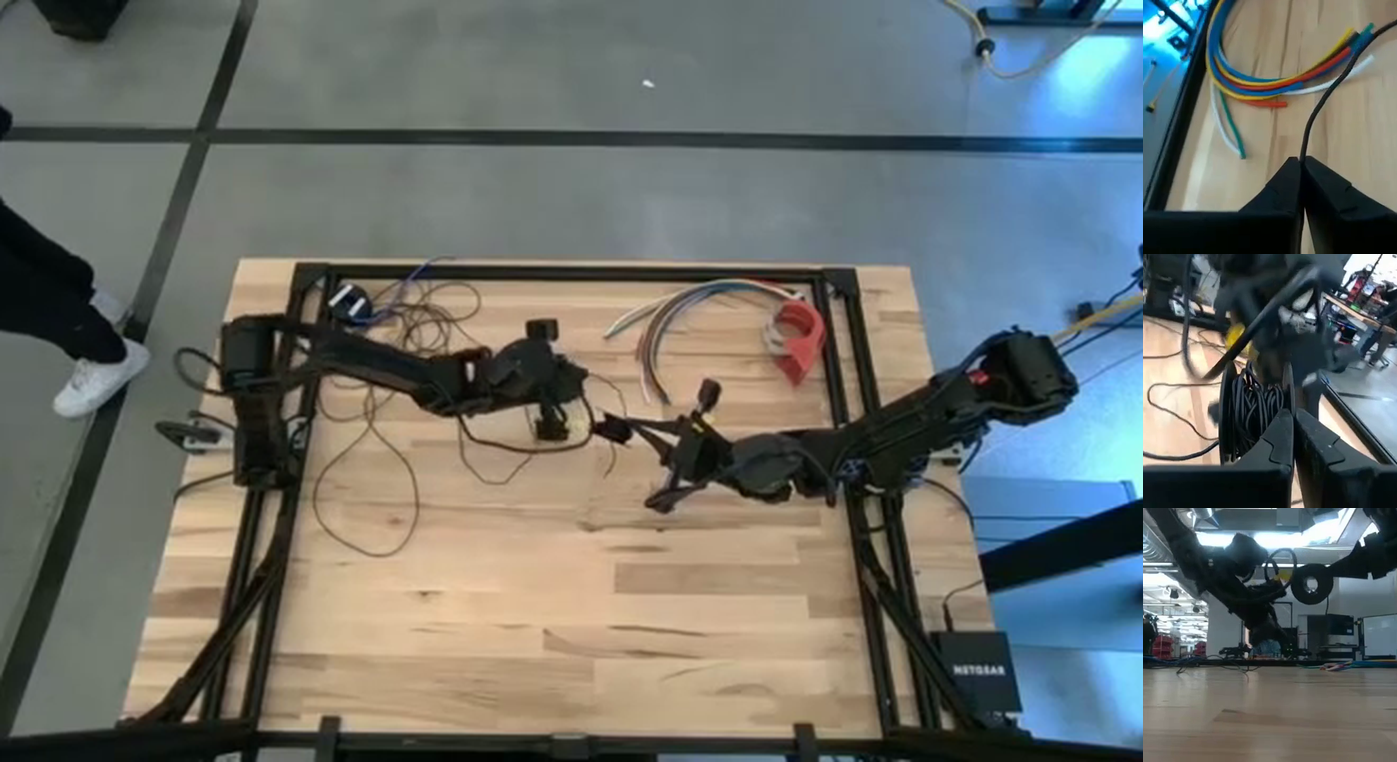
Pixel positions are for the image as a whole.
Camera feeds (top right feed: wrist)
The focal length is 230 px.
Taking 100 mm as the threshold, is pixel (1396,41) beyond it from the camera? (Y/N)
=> Y
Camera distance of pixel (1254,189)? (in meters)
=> Maybe 0.204 m.
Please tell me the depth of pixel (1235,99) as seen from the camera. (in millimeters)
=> It's about 279 mm away.
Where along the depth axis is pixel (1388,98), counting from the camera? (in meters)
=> Around 0.169 m.
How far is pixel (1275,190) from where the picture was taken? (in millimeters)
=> Estimated at 69 mm.
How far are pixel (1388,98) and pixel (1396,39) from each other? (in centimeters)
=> 5.7 cm or so.
